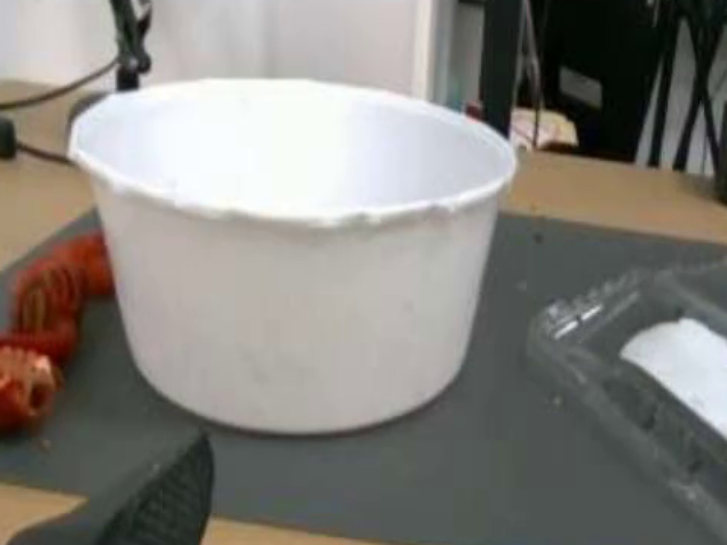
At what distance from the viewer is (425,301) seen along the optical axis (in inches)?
13.55

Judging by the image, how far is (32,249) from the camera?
0.532 meters

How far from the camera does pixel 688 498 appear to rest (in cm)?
31.2

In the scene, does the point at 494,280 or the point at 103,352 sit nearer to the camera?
the point at 103,352

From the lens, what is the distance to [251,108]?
1.626ft

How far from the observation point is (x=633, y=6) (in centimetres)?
253.9

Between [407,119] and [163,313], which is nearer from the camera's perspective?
[163,313]

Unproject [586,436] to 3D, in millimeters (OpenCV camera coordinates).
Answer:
(113, 62, 363)

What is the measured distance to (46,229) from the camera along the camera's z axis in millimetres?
566

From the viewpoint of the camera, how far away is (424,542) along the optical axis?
295 millimetres

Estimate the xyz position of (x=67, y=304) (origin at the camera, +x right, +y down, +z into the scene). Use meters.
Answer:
(-0.152, 0.014, 0.406)

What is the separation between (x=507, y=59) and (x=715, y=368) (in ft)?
2.145

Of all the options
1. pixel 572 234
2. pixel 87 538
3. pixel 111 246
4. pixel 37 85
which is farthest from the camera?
pixel 37 85

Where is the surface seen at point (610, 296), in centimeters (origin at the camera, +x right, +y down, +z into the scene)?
(15.0, 1.1, 43.9)

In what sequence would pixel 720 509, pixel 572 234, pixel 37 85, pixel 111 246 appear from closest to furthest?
pixel 720 509 < pixel 111 246 < pixel 572 234 < pixel 37 85

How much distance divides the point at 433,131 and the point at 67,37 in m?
0.606

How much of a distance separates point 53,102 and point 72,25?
9.5cm

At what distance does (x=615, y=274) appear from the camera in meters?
0.549

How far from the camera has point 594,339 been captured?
1.345 feet

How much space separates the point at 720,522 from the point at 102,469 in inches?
10.54

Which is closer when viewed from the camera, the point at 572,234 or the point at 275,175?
the point at 275,175

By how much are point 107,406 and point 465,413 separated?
6.91 inches

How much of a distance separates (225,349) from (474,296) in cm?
12.7
